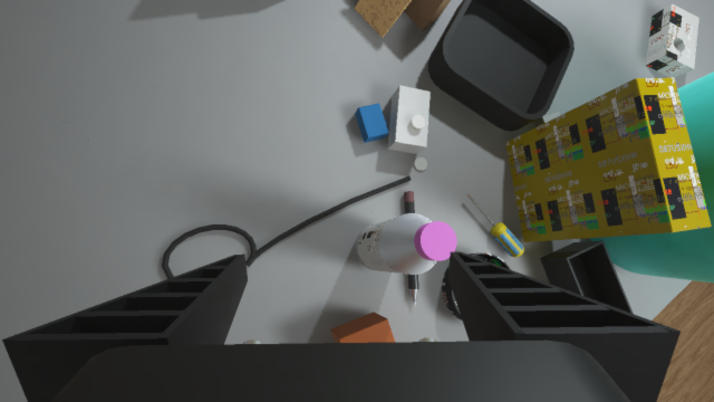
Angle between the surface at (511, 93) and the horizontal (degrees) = 0 degrees
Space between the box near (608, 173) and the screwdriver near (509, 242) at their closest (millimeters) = 12 mm
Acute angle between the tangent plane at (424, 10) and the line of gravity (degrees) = 0 degrees
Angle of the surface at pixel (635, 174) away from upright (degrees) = 0 degrees
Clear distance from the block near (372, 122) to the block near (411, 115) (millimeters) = 5 mm
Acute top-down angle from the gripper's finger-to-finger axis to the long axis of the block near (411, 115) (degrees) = 84 degrees
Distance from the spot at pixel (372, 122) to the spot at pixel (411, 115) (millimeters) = 48 mm
